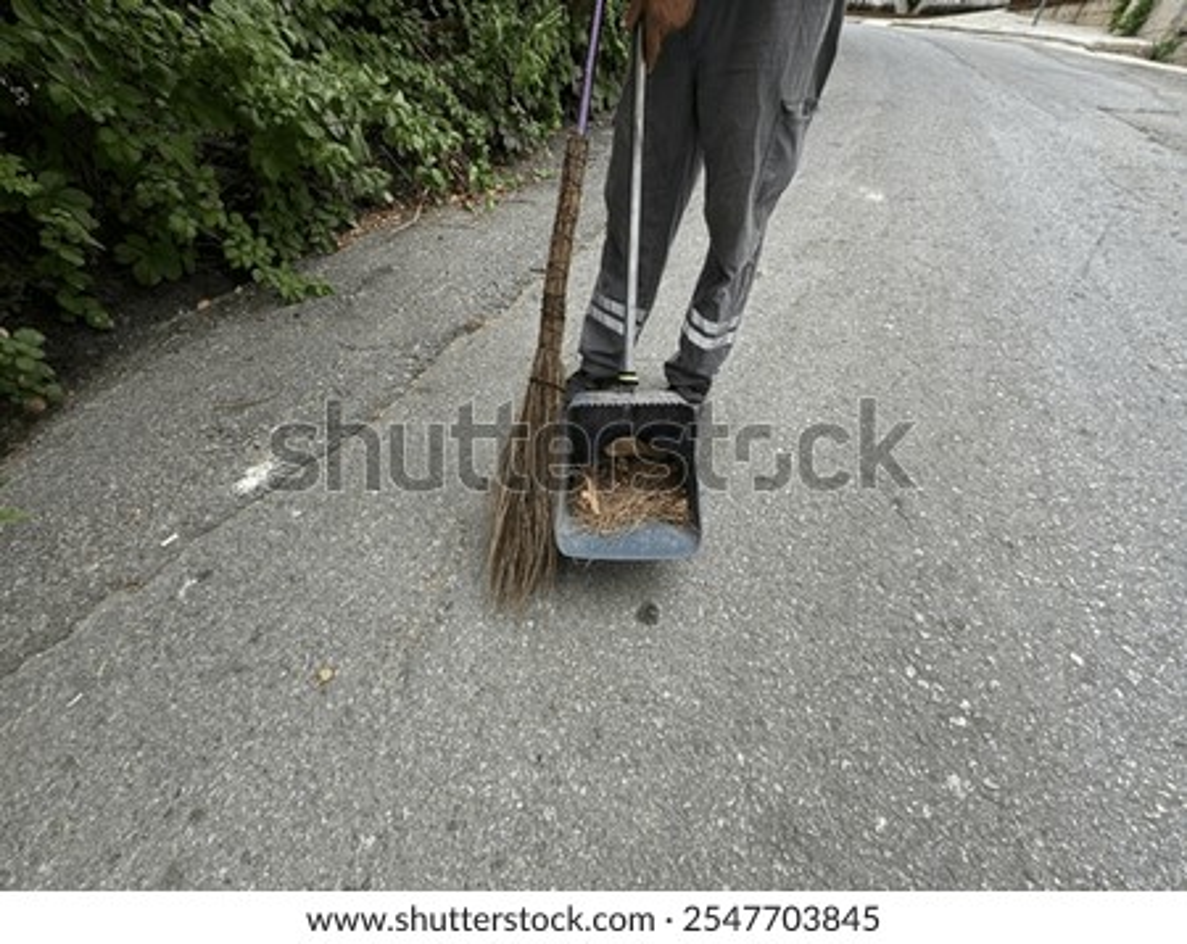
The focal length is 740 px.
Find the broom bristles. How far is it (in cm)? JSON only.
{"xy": [534, 425], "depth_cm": 128.4}
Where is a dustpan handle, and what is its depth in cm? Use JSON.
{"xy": [634, 209], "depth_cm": 132.8}
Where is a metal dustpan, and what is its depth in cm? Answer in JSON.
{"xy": [634, 428], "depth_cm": 125.4}
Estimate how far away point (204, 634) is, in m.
1.10
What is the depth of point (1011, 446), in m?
1.55
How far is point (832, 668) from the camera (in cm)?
112.4
